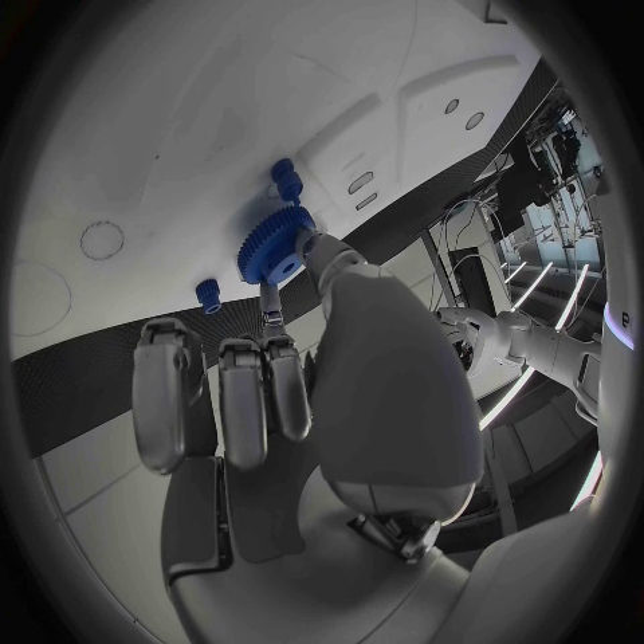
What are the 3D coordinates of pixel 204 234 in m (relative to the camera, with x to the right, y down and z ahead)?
(-0.075, -0.047, 0.104)

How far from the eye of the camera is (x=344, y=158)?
0.334 ft

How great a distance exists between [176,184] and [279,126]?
0.178ft

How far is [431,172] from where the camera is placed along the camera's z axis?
7.02 inches

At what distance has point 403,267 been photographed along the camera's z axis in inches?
54.86

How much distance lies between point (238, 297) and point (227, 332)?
19.6cm

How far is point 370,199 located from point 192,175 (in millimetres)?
167

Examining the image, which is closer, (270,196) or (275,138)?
(275,138)

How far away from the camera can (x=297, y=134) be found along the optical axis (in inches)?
3.03

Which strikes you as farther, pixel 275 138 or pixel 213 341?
pixel 213 341

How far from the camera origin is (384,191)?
6.79 inches

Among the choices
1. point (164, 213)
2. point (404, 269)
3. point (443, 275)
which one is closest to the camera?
point (164, 213)

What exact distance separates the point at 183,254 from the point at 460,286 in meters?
1.01

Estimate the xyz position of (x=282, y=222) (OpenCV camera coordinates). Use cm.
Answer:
(-2.2, -5.3, 11.4)

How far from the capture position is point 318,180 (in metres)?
0.11

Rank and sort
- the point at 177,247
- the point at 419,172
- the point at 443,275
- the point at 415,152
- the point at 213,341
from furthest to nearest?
the point at 443,275 → the point at 213,341 → the point at 419,172 → the point at 415,152 → the point at 177,247

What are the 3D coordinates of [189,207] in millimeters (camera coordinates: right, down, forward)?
(-69, -50, 79)

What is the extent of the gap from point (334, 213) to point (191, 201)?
0.471 feet

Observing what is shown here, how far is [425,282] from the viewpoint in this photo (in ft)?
4.34

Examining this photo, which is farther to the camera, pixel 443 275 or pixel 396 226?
pixel 443 275

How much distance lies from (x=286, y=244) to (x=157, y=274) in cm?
9.8

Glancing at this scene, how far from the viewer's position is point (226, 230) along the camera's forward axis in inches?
4.51

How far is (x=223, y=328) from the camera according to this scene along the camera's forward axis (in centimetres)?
35.6
